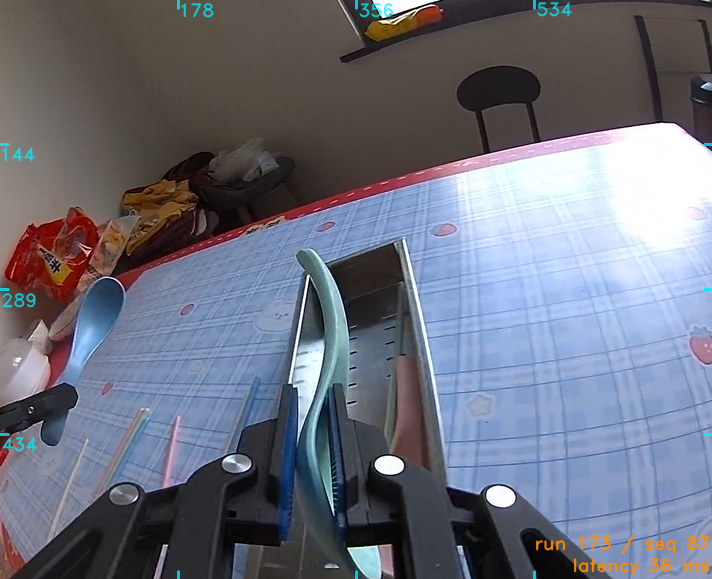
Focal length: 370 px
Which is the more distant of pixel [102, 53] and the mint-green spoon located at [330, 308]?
Pixel [102, 53].
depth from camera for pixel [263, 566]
Approximately 0.164 m.
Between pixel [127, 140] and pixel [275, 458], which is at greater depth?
Pixel [127, 140].
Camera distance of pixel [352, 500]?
Approximately 0.071 m.
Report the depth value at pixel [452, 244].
Approximately 0.344 m.
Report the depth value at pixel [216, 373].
Approximately 0.332 m.
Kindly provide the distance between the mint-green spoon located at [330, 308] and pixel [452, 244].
Approximately 0.228 m.
